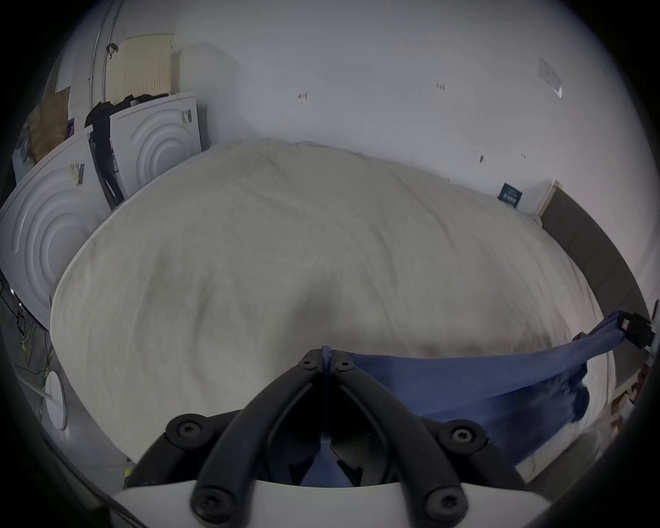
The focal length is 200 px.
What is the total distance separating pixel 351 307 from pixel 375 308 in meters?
0.033

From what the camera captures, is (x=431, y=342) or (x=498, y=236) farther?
(x=498, y=236)

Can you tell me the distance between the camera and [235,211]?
1.213ft

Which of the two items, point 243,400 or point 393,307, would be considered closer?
point 243,400

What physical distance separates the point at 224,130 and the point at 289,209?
1.019 metres

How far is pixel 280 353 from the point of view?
0.205 metres

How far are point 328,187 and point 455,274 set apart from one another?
1.197 feet

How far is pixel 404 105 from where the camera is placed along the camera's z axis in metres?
0.675

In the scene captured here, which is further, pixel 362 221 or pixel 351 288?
pixel 362 221

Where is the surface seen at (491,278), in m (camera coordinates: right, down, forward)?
(0.351, 0.030, 0.334)

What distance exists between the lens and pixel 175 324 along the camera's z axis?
0.658 feet

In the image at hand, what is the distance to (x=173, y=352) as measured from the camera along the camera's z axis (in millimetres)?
176

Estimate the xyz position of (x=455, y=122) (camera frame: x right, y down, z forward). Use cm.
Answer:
(61.3, -69.8, 66.1)

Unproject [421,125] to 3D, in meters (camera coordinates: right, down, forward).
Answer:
(0.442, -0.676, 0.727)

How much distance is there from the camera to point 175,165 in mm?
713

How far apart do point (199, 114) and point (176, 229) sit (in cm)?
111.5

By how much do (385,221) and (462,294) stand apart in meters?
0.219

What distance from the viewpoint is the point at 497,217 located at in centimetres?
59.3

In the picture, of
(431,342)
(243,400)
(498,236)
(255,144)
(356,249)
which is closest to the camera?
(243,400)

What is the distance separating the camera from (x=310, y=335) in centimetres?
22.5

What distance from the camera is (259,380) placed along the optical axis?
18.0cm

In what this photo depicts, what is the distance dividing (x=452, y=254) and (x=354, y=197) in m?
0.266

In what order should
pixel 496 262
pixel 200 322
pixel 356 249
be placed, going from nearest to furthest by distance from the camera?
pixel 200 322
pixel 356 249
pixel 496 262
